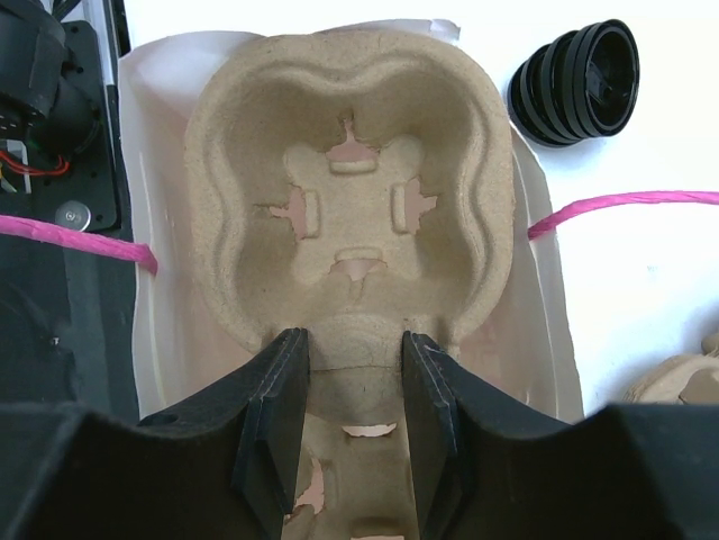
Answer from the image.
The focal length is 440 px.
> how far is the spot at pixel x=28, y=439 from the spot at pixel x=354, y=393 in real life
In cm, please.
11.7 centimetres
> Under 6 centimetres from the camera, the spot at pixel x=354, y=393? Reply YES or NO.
NO
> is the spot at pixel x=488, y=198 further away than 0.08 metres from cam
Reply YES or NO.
YES
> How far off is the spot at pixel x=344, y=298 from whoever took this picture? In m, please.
0.163 metres
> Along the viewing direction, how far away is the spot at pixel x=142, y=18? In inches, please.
16.4 inches
